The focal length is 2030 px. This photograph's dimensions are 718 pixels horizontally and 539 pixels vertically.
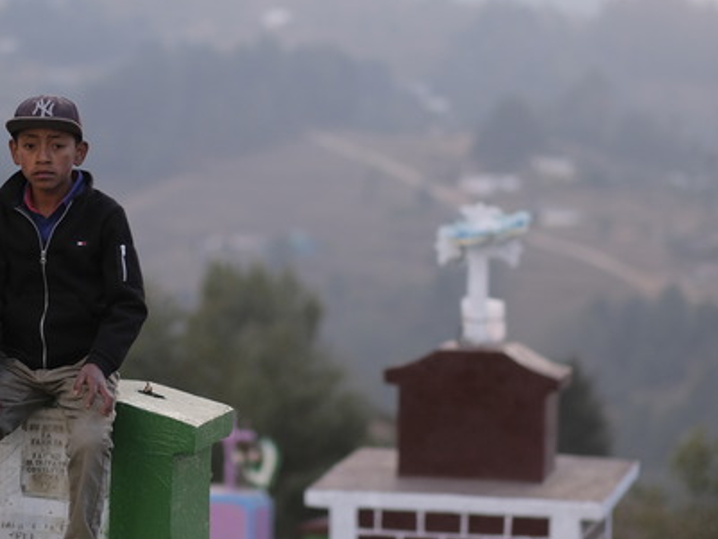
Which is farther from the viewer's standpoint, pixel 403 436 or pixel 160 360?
pixel 160 360

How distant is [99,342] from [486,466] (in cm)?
631

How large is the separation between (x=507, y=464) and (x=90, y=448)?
20.8 feet

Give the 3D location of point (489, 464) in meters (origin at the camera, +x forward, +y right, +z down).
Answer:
(12.99, 0.83, 1.24)

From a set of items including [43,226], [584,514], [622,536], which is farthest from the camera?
[622,536]

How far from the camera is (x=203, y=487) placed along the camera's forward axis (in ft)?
24.6

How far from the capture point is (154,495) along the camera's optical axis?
7.18 meters

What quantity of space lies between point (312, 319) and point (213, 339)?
584 cm

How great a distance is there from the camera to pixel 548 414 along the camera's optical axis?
43.3 feet

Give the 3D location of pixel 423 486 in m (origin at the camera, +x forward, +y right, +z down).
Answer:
(12.79, 0.40, 1.36)

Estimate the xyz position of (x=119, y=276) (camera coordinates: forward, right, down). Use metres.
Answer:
(7.09, -0.84, 0.02)

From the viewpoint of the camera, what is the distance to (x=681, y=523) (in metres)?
40.6

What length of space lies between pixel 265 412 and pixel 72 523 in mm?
43371

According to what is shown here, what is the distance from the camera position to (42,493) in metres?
7.27

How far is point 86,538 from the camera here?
6.90 meters

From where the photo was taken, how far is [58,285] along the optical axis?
7.13m

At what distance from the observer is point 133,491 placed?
7.21m

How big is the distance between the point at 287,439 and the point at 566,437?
6.89m

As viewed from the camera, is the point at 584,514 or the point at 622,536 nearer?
the point at 584,514

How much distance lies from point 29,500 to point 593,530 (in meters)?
6.30

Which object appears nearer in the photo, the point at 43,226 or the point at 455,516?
the point at 43,226

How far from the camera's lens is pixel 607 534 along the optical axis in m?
13.8

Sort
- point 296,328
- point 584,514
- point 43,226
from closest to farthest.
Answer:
point 43,226, point 584,514, point 296,328
